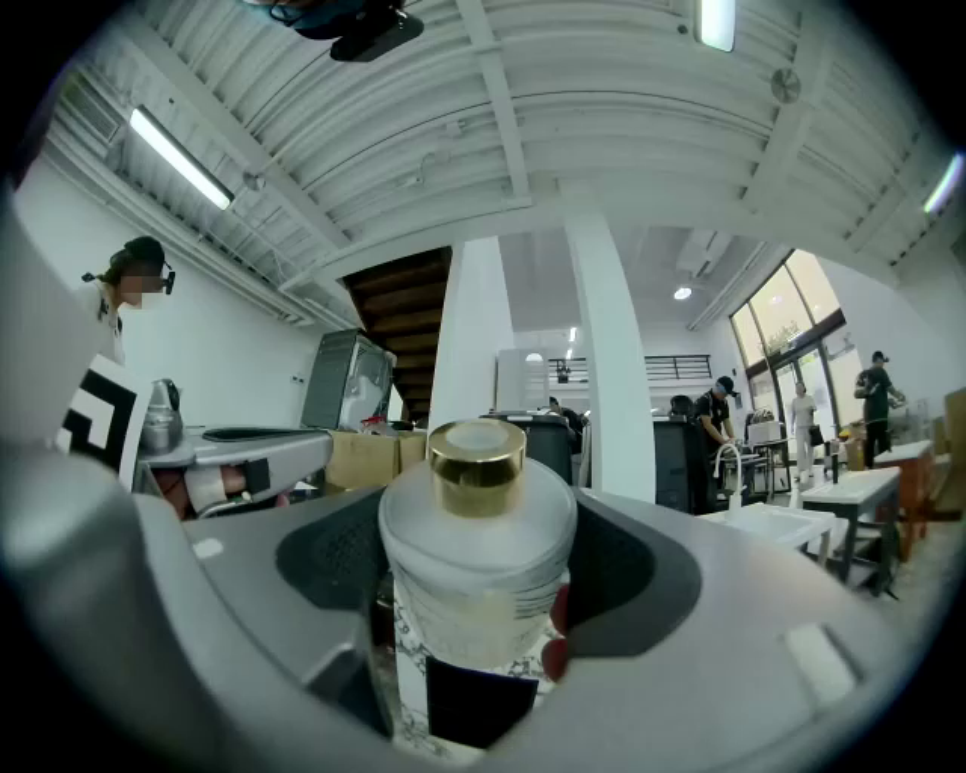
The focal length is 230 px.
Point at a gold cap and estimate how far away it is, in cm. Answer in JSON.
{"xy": [474, 458], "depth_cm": 5.7}
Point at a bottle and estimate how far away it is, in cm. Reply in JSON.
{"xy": [477, 524], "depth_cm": 6.0}
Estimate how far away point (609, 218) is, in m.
1.249
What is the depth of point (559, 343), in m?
5.998
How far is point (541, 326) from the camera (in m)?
6.163
